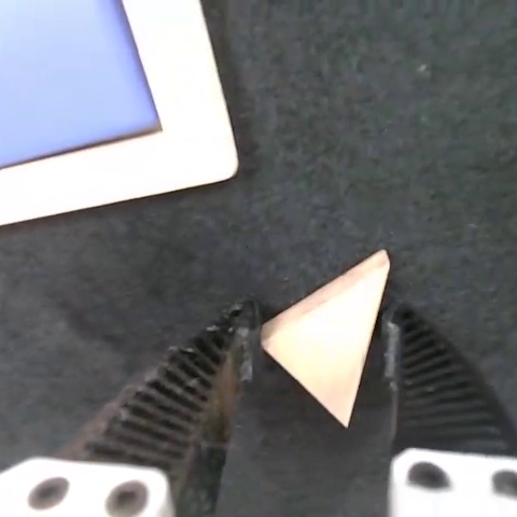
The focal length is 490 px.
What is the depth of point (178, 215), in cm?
10.7
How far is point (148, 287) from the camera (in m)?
0.116
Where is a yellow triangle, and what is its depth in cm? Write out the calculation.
Location: (320, 338)
Edges: (277, 315), (370, 340)
Span in pixels = √((370 − 277)² + (340 − 315)²) = 96 px
Physical span ≈ 2.4 cm
Distance = focal length × physical span / span in pixels = 490 × 2.4 / 96 = 12.2 cm
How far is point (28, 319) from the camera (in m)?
0.120
